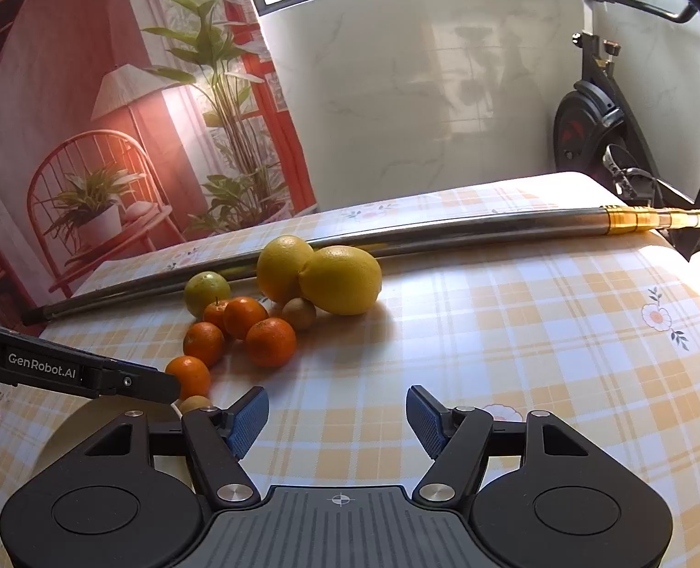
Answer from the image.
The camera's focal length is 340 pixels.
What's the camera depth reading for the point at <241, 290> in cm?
35.3 cm
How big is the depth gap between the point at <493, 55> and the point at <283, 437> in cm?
83.6 cm
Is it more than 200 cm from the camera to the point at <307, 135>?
No
